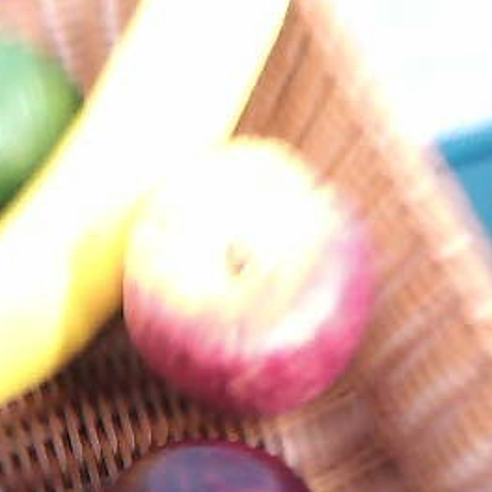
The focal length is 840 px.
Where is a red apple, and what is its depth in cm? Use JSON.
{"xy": [248, 258], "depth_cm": 21.9}
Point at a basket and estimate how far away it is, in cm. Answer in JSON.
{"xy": [455, 410], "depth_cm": 23.6}
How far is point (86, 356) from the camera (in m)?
0.28
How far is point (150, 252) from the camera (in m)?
0.22
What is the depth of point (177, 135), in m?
0.25
